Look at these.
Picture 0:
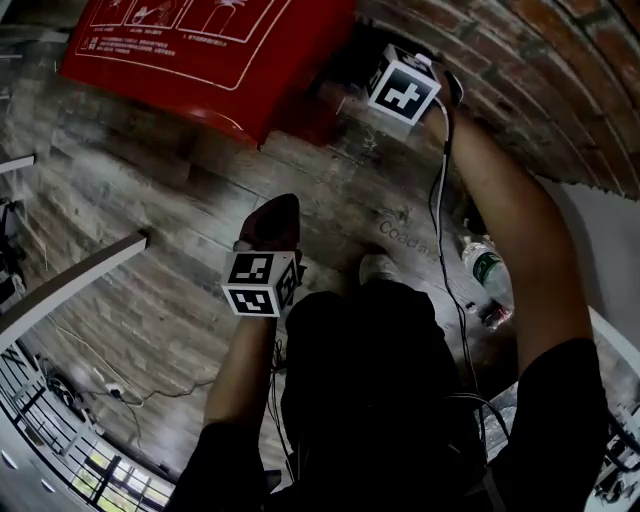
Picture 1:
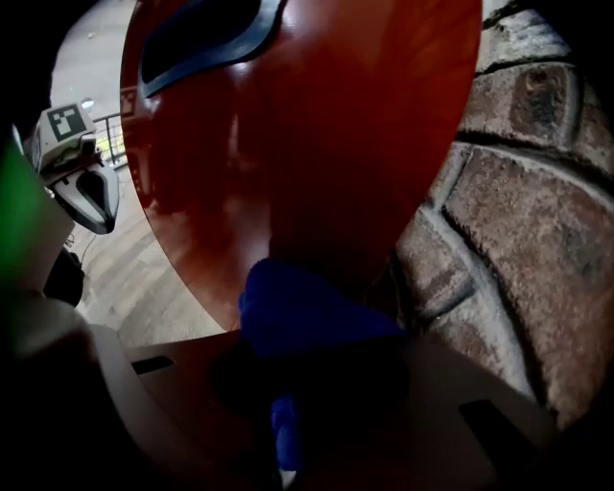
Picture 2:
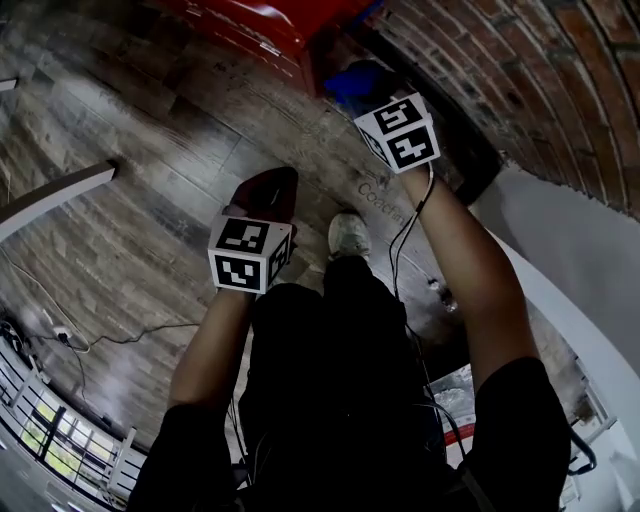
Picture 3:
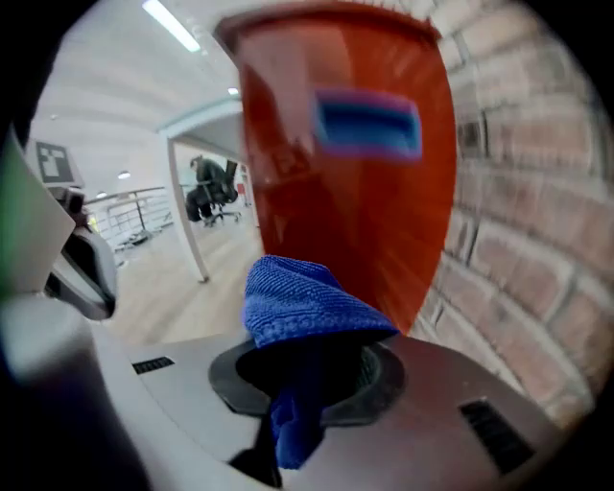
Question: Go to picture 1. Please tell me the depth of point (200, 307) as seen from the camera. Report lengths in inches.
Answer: 12

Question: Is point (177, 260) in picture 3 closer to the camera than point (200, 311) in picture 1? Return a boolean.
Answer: False

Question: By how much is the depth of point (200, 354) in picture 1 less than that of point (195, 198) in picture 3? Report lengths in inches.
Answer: 61

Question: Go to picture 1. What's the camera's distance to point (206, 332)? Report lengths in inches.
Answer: 11

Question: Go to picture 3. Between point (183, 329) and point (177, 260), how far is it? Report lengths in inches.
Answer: 29

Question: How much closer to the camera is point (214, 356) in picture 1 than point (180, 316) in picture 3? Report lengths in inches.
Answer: 14

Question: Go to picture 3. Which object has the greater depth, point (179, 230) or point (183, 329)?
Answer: point (179, 230)

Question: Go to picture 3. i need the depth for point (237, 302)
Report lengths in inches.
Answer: 20

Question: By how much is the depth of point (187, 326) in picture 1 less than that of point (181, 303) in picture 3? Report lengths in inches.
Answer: 8

